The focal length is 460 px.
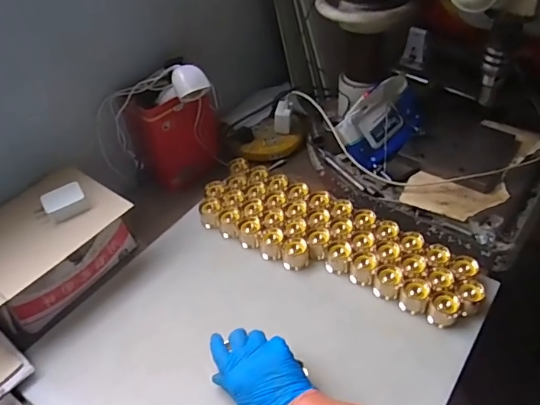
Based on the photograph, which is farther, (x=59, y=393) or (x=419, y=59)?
(x=419, y=59)

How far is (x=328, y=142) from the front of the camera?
0.849 m

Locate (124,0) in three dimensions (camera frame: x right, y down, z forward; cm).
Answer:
(-23.2, -32.5, 75.2)

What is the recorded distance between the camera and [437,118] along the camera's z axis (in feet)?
2.875

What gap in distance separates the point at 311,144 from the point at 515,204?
388 mm

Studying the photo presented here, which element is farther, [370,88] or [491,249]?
[370,88]

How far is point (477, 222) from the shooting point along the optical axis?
71.5 cm

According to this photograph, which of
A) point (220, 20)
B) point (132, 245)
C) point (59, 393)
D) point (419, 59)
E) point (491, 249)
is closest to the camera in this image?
point (59, 393)

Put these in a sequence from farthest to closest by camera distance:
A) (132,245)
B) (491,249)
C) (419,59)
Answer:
1. (419,59)
2. (132,245)
3. (491,249)

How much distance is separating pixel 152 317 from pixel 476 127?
2.166 ft

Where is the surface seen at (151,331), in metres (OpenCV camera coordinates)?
(-0.166, 0.181, 0.656)

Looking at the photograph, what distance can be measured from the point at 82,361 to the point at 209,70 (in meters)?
0.560

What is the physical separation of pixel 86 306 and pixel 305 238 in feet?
1.125

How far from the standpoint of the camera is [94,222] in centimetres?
68.4

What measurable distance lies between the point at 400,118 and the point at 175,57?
0.429 m

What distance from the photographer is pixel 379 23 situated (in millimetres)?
725

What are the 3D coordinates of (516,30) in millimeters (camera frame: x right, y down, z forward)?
(345, -241, 627)

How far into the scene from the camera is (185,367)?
609 mm

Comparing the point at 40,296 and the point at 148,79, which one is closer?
the point at 40,296

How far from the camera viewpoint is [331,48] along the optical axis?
89.0 cm

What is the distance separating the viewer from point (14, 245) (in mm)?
668

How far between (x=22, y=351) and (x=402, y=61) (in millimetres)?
1026

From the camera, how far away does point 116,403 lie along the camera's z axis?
58.6cm
